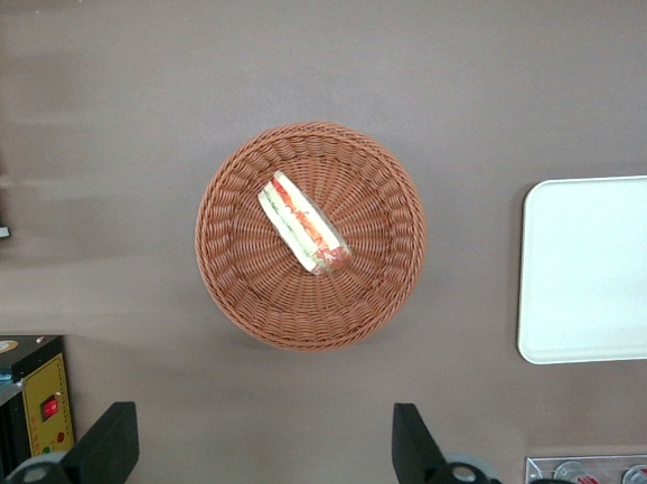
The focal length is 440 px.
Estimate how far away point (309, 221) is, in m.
0.500
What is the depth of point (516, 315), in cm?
62.6
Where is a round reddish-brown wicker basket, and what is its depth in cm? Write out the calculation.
Position in the image: (234, 283)
Opposite edges: (229, 318), (392, 155)
Size in the image = sqrt((392 - 229)^2 + (318 - 155)^2) = 231 px
Real size ≈ 29.3 cm
Depth = focal length * real size / size in the image = 440 * 29.3 / 231 = 55.8 cm
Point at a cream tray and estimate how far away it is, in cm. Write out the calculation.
Position in the image: (589, 268)
Opposite edges: (586, 179), (586, 361)
Size in the image = 361 - 179 = 182 px
Real size ≈ 26.4 cm
Depth = focal length * real size / size in the image = 440 * 26.4 / 182 = 63.8 cm
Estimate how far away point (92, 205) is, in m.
0.598
